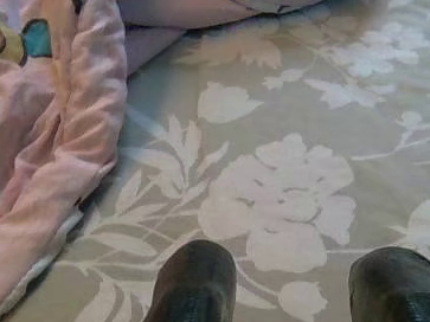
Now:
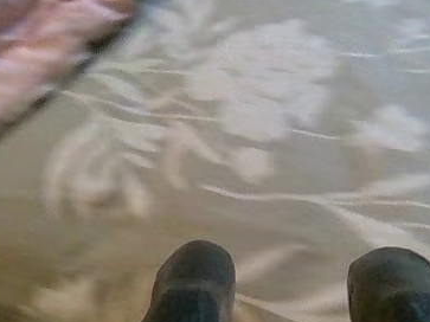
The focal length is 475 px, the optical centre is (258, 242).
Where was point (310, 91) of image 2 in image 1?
[336, 205]
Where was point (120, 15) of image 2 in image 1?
[105, 166]
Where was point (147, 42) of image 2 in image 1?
[139, 187]
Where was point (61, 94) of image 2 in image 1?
[56, 266]
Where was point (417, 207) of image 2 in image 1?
out of view
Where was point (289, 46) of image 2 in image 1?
[296, 162]
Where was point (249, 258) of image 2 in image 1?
out of view
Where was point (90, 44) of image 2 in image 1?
[79, 203]
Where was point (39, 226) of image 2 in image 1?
out of view
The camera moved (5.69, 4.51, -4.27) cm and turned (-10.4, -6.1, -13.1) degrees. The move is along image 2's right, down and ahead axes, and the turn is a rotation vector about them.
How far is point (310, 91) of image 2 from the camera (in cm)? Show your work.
Match in image 1: (336, 205)
Lens distortion: small
With the camera's turn undone = (336, 205) rotated by (10.4, 6.1, 13.1) degrees = (409, 141)
Disparity in x = 409 - 310 = 99 px
Pixels from centre = 409 - 258 = 151 px
Depth = (focal length * move right - pixels from centre * move ahead) / disparity = (475 * 5.69 - 151 * (-4.27)) / 99 = (2702.75 - (-644.77)) / 99 = 3347.52 / 99 = 33.8 cm
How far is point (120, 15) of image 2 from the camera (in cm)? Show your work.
Match in image 1: (105, 166)
Lens distortion: small
With the camera's turn undone = (105, 166) rotated by (10.4, 6.1, 13.1) degrees = (184, 49)
Disparity in x = 184 - 120 = 64 px
Pixels from centre = 184 - 258 = -74 px
Depth = (focal length * move right - pixels from centre * move ahead) / disparity = (475 * 5.69 - (-74) * (-4.27)) / 64 = (2702.75 - 315.98) / 64 = 2386.77 / 64 = 37.3 cm
